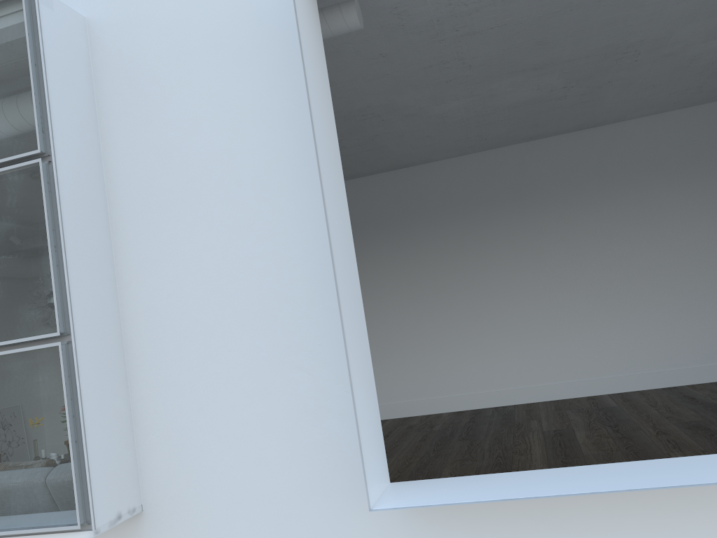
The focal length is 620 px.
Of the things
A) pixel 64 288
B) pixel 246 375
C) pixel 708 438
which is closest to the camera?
pixel 246 375

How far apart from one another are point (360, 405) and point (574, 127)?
624cm

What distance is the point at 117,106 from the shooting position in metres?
2.97

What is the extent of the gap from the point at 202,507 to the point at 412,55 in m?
3.53

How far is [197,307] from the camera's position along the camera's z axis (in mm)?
2804

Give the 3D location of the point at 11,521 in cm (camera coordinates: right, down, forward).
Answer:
(-881, 641, 1576)

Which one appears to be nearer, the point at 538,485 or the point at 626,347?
the point at 538,485

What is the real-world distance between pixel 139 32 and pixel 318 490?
2263 millimetres

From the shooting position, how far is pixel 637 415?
6.00 m

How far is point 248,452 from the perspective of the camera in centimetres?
271

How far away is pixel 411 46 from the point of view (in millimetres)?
4597

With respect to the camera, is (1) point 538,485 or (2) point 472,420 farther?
(2) point 472,420

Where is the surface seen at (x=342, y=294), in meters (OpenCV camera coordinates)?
(-0.06, 0.10, 2.33)

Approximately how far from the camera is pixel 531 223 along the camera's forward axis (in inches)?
306

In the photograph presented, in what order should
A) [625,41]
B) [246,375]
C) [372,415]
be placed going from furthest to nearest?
1. [625,41]
2. [246,375]
3. [372,415]

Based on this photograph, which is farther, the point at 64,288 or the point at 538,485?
the point at 64,288

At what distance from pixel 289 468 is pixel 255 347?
1.76 feet

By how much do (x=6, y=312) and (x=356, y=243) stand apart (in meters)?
15.9

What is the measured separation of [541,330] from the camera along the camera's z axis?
303 inches

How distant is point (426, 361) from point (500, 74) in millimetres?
3906

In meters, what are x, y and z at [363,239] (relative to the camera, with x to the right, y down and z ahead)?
(0.07, -0.39, 8.32)

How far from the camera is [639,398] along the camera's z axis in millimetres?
6823

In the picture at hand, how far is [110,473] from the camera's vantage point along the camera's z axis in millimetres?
2654
